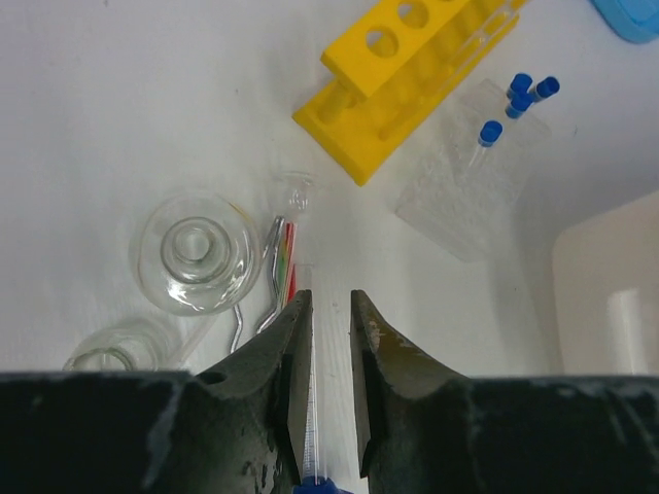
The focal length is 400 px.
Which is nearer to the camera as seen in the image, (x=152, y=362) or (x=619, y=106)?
(x=152, y=362)

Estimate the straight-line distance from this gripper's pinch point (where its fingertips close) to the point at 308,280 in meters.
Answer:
0.158

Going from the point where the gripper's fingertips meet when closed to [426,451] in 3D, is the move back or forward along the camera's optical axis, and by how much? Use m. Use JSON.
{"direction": "back", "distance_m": 0.106}

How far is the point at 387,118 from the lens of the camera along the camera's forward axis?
32.6cm

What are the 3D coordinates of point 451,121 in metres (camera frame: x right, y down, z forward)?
(0.103, -0.111, 0.356)

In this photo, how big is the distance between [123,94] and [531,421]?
0.330m

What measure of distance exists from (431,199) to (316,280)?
0.399 feet

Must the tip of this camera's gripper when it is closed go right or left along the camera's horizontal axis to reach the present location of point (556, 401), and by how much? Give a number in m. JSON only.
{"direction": "right", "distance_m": 0.020}

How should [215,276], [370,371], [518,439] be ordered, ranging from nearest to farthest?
[518,439] < [370,371] < [215,276]

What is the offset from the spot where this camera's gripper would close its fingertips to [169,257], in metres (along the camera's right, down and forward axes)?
(-0.091, -0.013, 0.076)

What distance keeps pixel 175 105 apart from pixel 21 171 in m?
0.110

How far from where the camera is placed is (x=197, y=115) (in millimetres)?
299

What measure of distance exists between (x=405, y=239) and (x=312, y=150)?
104 millimetres

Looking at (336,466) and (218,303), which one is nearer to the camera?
(218,303)

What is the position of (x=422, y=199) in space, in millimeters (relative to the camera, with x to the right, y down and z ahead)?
(73, -40, 339)

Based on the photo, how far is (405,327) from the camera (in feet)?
1.058

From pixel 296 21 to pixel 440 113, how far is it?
0.476 feet

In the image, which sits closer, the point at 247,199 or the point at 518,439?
the point at 518,439

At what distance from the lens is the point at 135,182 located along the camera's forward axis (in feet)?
0.926

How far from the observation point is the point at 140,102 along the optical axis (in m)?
0.290

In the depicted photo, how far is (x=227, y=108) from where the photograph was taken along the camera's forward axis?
30.5cm

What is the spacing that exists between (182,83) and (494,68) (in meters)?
0.280

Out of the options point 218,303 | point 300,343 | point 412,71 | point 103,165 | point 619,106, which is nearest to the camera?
point 300,343

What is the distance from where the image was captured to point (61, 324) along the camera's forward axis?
0.260m

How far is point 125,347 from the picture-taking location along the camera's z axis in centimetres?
26.8

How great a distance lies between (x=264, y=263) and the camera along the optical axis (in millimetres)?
298

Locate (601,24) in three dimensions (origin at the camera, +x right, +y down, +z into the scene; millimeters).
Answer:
(282, -235, 421)
